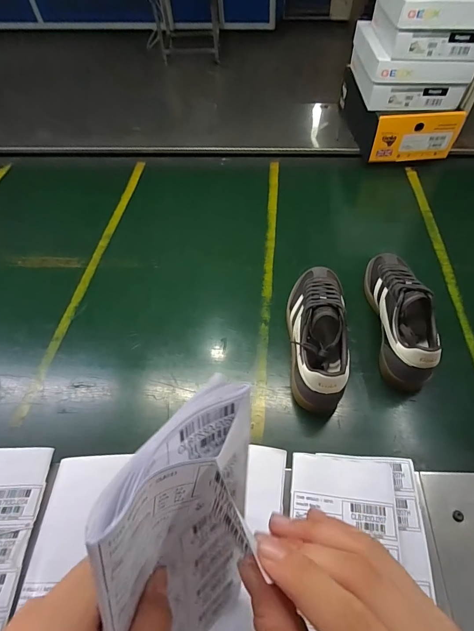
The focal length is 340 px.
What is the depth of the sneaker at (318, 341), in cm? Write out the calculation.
Edge pixels: (312, 267), (323, 416)
Real size across the view ≈ 23.4 cm
Size in the image = √((323 − 312)² + (416 − 267)²) = 149 px
Distance = focal length × real size / size in the image = 340 × 23.4 / 149 = 53.4 cm
